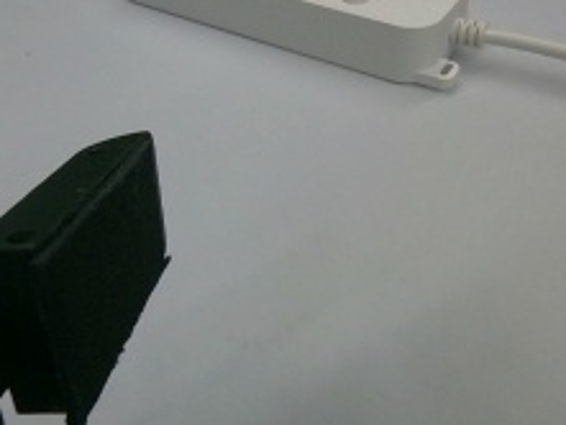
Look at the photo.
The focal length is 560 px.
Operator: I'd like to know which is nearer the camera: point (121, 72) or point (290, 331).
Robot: point (290, 331)
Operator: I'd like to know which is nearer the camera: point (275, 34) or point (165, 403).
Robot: point (165, 403)
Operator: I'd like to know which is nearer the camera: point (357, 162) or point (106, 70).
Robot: point (357, 162)
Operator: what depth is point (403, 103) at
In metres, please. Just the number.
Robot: 0.263
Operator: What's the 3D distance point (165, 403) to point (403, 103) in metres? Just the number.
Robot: 0.169
